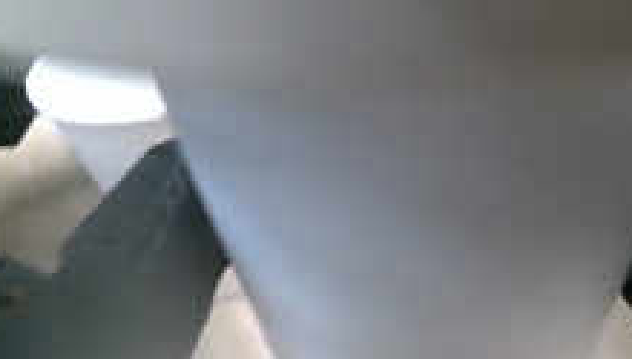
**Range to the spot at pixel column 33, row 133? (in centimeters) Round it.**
Depth: 34 cm.

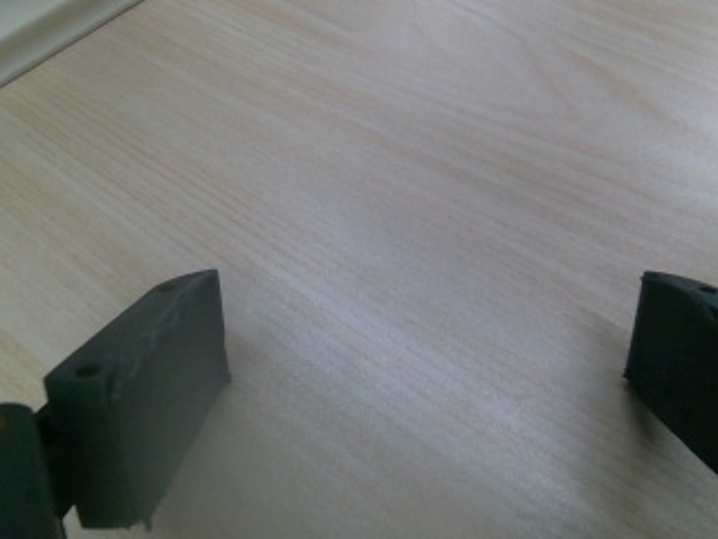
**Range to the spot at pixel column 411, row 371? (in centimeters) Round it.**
Depth: 11 cm.

